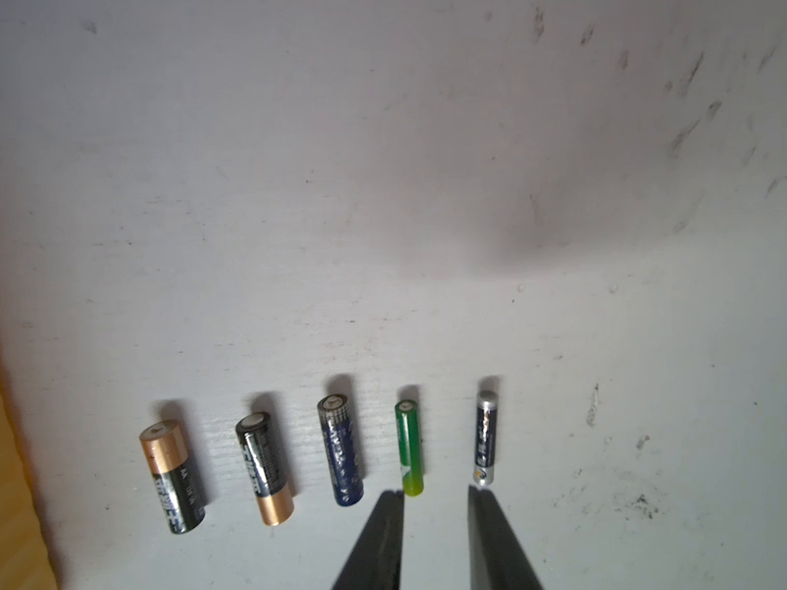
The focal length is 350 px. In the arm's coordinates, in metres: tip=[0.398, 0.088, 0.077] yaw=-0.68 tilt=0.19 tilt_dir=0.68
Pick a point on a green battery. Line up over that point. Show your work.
Green battery: pixel (410, 453)
Where the gripper would land: (426, 387)
Offset right in the picture ≈ -0.008 m
Offset up in the picture ≈ -0.026 m
Picture right, in the arm's axes = (cos(yaw), sin(yaw)) = (cos(-0.68), sin(-0.68)) = (0.778, -0.629)
Picture up, in the arm's axes = (-sin(yaw), cos(yaw)) = (0.629, 0.778)
Move = offset right × picture right + offset up × picture up = -0.008 × (0.778, -0.629) + (-0.026) × (0.629, 0.778) = (-0.023, -0.015) m
Goal = tip + move = (0.398, 0.088) + (-0.023, -0.015) = (0.375, 0.073) m
Distance to move = √((-0.023)² + (-0.015)²) = 0.027 m
Lined up before the move (within 0.02 m)? 0.027 ≥ 0.02, so no
